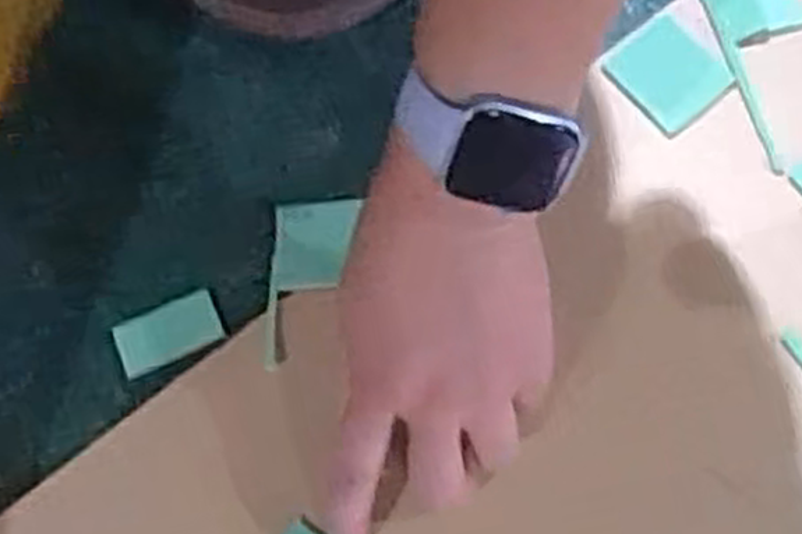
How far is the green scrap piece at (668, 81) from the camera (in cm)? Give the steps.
Opposite edges: (628, 34), (703, 116)
True size ≈ 5.1 cm
Apparent size = √((703 - 628)² + (116 - 34)²) = 111 px
Focal length ≈ 1090 px
Depth = focal length · true size / apparent size = 1090 · 5.1 / 111 = 50.1 cm
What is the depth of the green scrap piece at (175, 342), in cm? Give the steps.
Opposite edges: (117, 357), (220, 315)
True size ≈ 4.8 cm
Apparent size = √((220 - 117)² + (357 - 315)²) = 111 px
Depth = focal length · true size / apparent size = 1090 · 4.8 / 111 = 47.1 cm
